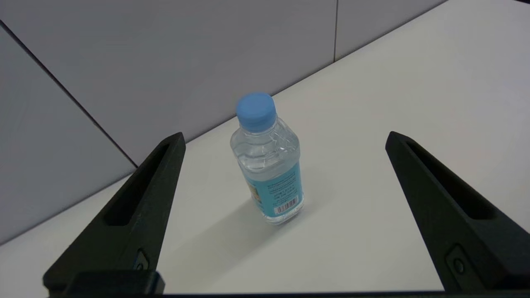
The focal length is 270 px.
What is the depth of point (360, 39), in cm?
53.2
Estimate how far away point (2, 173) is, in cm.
32.6
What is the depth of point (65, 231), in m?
0.385
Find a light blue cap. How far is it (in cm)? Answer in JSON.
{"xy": [256, 109], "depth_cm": 21.8}
